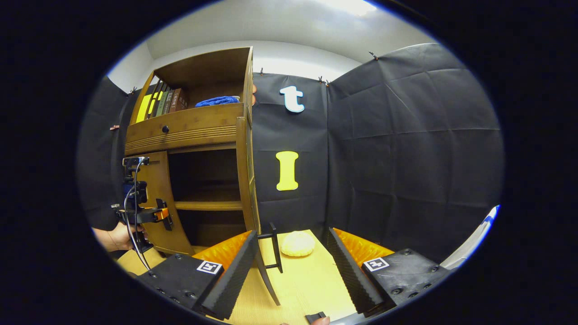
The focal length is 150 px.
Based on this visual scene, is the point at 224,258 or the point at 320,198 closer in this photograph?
the point at 224,258

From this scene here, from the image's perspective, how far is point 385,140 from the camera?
0.68 m

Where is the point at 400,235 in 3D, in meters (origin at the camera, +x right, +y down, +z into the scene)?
(0.595, 0.428, 0.524)

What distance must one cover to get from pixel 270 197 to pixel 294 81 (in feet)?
3.75

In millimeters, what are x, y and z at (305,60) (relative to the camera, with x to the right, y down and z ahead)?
(169, -1324, 1187)

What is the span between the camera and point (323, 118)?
117.4cm

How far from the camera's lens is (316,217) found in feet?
3.34

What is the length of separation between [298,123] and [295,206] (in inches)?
27.78

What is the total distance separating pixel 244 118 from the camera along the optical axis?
0.507 ft

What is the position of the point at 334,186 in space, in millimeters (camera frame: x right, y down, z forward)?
(334, 177, 1047)

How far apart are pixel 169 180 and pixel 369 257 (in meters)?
0.55

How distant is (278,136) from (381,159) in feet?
2.25

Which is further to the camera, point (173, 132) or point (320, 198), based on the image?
point (320, 198)

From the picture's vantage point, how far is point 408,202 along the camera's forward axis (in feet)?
1.73

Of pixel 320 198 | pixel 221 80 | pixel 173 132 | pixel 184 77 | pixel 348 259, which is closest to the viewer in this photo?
pixel 348 259

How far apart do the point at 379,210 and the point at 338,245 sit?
0.79m

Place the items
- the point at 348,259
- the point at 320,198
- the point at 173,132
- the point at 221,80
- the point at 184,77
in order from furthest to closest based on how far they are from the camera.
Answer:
the point at 320,198 → the point at 221,80 → the point at 184,77 → the point at 173,132 → the point at 348,259

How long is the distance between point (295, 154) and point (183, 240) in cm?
87.6

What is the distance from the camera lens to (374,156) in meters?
0.77

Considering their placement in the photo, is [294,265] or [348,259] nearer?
[348,259]

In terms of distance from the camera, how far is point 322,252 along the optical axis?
477 millimetres

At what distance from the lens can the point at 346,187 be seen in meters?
0.97

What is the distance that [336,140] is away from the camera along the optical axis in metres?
1.10
